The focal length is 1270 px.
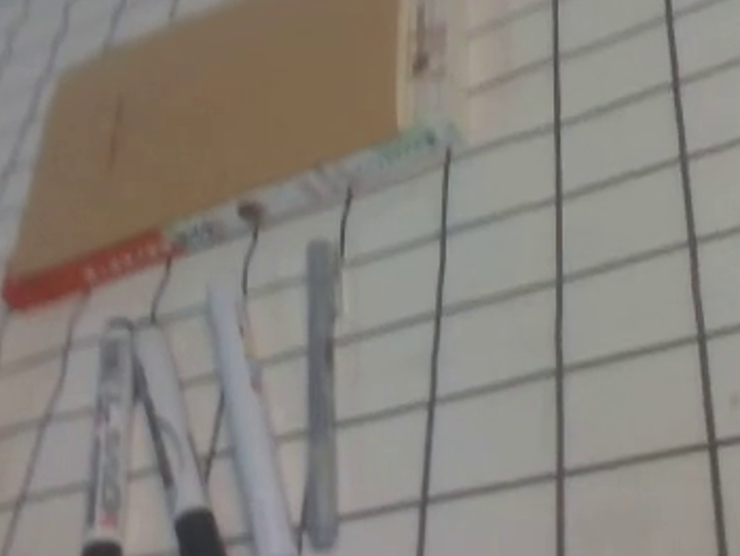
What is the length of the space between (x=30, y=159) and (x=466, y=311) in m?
0.353

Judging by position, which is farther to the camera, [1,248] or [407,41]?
[1,248]

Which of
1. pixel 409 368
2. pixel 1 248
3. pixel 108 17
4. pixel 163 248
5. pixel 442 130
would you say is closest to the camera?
pixel 409 368

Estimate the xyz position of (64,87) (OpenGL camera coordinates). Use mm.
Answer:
(-165, 103, -694)

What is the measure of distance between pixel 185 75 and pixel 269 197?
119 mm

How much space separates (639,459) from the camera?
382 millimetres

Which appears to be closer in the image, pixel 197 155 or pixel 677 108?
pixel 677 108

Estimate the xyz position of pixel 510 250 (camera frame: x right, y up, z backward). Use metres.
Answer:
(0.051, 0.010, -0.466)

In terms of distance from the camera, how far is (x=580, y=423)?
0.401m

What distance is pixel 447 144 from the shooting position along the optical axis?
0.519m

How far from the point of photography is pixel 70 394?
55.7 cm

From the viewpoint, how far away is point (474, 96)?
1.754 ft

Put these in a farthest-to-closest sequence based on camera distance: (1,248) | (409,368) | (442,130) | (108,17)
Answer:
(108,17) > (1,248) > (442,130) > (409,368)

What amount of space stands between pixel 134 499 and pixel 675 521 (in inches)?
8.60

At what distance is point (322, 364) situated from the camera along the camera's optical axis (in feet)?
1.565

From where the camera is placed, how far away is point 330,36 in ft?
1.912

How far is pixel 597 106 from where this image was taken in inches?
19.25

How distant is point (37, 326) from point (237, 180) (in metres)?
0.129

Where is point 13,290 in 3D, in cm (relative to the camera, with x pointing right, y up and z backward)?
(-16.8, -0.6, -60.7)

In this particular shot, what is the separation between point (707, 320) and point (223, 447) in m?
0.189

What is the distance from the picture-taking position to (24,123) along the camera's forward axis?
75.2 centimetres

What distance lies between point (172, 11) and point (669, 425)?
459 mm

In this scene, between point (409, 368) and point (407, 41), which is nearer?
point (409, 368)
